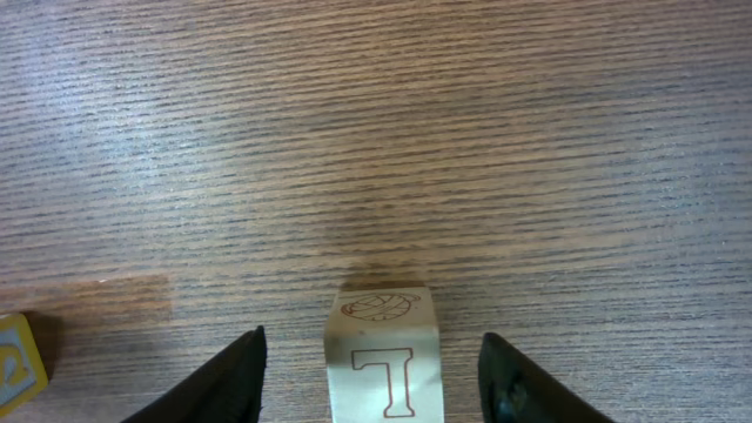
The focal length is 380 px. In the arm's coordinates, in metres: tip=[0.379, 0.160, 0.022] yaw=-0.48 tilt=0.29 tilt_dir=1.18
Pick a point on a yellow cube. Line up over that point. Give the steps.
Yellow cube: at (21, 369)
Where the gripper would land: (372, 344)
Error right in the image ≈ -0.120 m
Error up in the image ≈ -0.025 m
Image right, in the arm's axes = (cos(yaw), sin(yaw)) = (cos(-0.48), sin(-0.48)) = (0.887, -0.462)
Image up, in the arm's axes = (-sin(yaw), cos(yaw)) = (0.462, 0.887)
Move = error right · image right + error up · image up = -0.120 · (0.887, -0.462) + (-0.025) · (0.462, 0.887) = (-0.118, 0.033) m
Goal = tip + move = (0.379, 0.160) + (-0.118, 0.033) = (0.261, 0.193) m
Length of the move = √((-0.118)² + 0.033²) = 0.123 m
Lined up before the move (within 0.02 m)? 0.123 ≥ 0.02, so no
